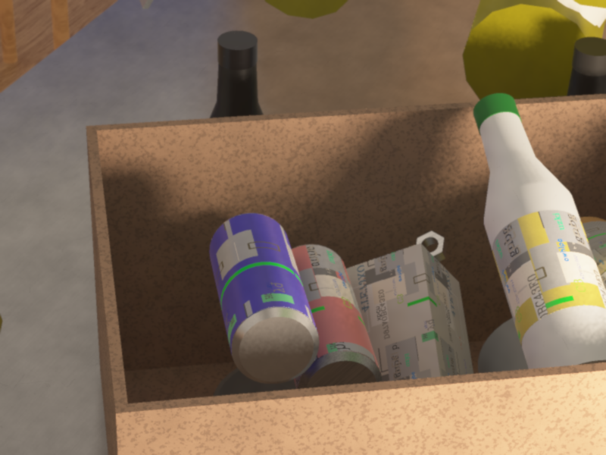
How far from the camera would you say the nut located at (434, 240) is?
Around 3.8 ft

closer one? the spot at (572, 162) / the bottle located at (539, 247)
The bottle located at (539, 247)

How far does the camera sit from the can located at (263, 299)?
Around 3.2 ft

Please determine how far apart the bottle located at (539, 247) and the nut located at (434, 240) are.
Around 0.5 ft

